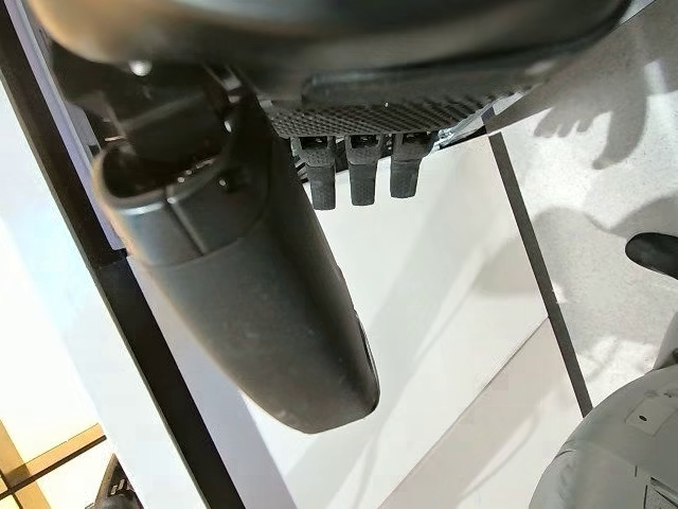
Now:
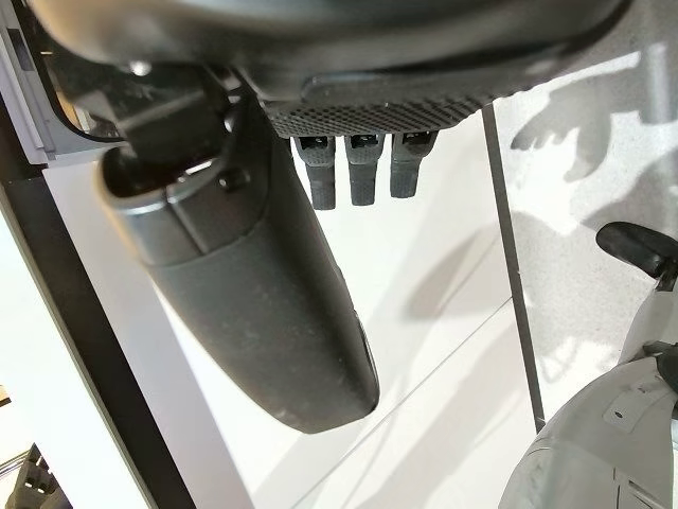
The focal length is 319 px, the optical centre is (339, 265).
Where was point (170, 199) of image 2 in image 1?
on the gripper
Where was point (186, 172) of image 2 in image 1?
on the gripper
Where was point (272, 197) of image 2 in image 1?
on the gripper
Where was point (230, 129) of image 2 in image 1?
on the gripper
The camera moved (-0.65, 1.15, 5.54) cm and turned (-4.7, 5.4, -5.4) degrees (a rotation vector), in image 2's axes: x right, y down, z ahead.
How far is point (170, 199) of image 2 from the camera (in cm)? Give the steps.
Match in image 1: it moves with the camera, so can't triangulate
Depth ~ 4.8 cm
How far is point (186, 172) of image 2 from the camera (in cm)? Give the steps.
Match in image 1: it moves with the camera, so can't triangulate
Depth ~ 5.6 cm
